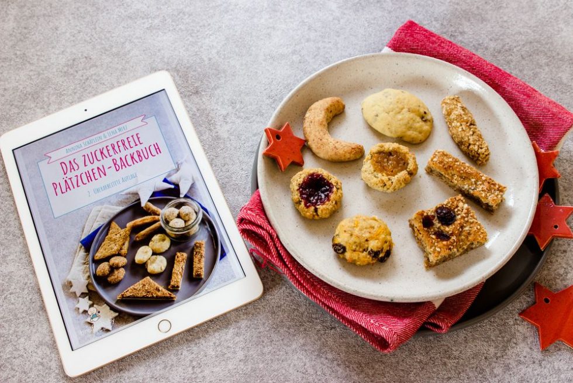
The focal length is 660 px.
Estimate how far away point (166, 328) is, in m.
0.591
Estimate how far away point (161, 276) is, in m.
0.600
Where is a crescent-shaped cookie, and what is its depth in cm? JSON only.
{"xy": [323, 134], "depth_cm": 58.7}
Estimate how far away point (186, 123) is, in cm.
65.9
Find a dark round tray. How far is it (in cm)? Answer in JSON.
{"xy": [499, 280], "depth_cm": 57.0}
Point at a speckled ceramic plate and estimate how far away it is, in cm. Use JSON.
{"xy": [416, 193], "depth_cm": 58.3}
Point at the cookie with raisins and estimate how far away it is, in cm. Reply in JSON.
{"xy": [447, 231], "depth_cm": 54.8}
